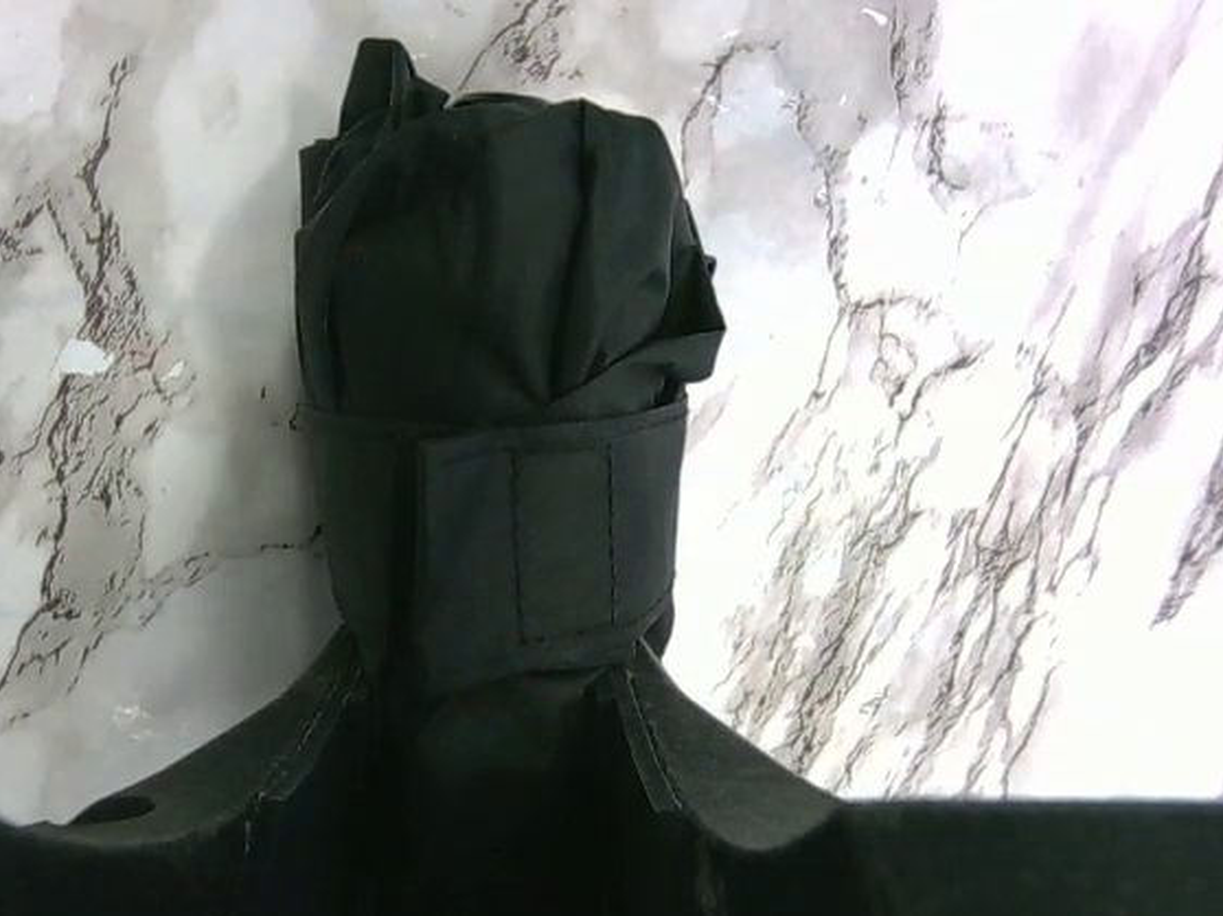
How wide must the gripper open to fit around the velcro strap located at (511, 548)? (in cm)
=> 3.1 cm.
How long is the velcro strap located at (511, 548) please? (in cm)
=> 4.8 cm.
